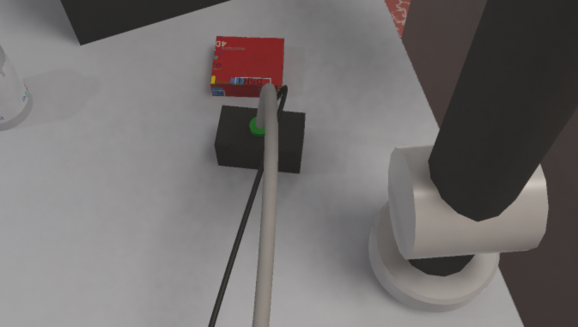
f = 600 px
distance from camera to the box at x=246, y=65 (centimetres) = 70.8
sensor-to-point at x=544, y=271 distance (centimetres) = 100.6
proximity winner the point at x=510, y=286 vs the point at x=426, y=293 = point at x=426, y=293
camera range to the point at x=521, y=249 (centimetres) = 49.8
